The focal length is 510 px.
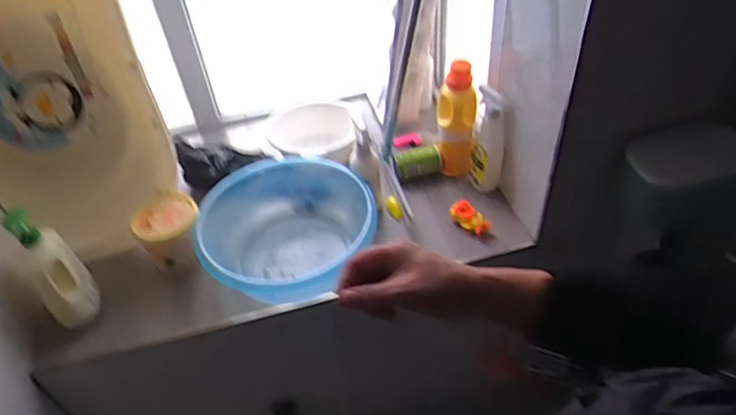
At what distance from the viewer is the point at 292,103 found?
1588 millimetres

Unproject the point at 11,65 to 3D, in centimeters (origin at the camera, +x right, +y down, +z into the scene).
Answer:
(-80.4, -32.0, 115.6)

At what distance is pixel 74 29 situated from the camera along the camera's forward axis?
1.086 m

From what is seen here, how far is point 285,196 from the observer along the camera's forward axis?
4.116 feet

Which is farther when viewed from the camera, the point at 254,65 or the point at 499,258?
the point at 254,65

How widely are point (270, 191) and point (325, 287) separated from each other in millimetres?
341

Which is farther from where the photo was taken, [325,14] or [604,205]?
[325,14]

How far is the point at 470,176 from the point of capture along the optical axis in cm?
123.5

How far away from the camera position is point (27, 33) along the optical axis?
1.111 m

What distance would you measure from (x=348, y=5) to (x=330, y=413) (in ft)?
3.591

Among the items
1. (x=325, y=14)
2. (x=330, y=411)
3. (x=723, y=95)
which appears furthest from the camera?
(x=325, y=14)

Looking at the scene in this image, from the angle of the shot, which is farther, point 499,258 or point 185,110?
point 185,110

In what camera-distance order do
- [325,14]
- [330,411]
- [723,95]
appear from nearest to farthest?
1. [723,95]
2. [330,411]
3. [325,14]

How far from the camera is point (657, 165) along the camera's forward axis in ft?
2.886

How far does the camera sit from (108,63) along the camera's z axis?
3.507ft

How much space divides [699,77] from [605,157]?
0.245 metres

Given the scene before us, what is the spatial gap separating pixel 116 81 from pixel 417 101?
29.93 inches

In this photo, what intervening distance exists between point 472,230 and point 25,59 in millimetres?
1076

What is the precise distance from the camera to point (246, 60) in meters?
1.475

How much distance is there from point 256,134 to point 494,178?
0.702 meters

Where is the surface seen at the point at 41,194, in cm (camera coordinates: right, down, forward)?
(-68.6, -2.7, 107.4)

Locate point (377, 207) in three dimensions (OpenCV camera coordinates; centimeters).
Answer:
(2.1, 0.1, 115.4)

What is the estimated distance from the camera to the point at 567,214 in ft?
3.592
